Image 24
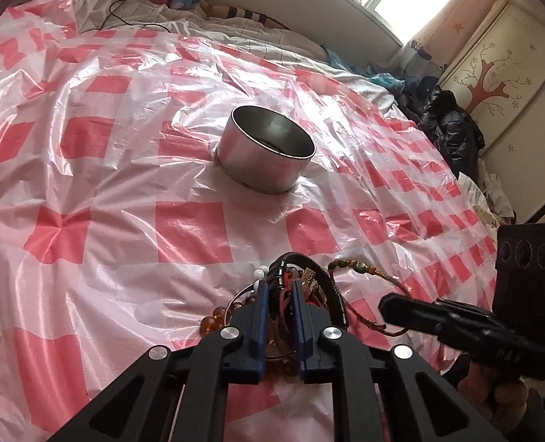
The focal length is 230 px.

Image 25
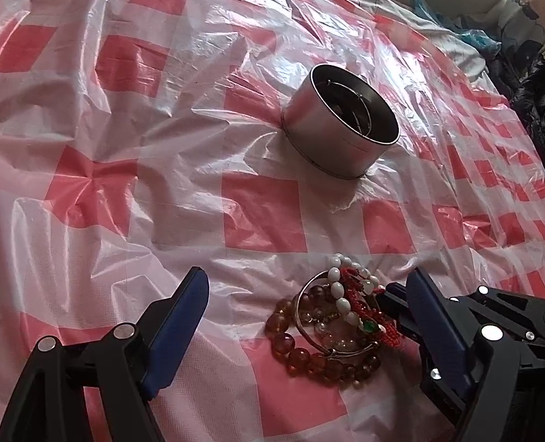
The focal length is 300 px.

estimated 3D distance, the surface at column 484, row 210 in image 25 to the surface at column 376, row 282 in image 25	0.279 m
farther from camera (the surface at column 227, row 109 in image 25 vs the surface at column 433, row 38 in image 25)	The surface at column 433, row 38 in image 25
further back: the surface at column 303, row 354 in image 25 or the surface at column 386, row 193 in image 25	The surface at column 386, row 193 in image 25
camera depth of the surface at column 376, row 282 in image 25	0.202 m
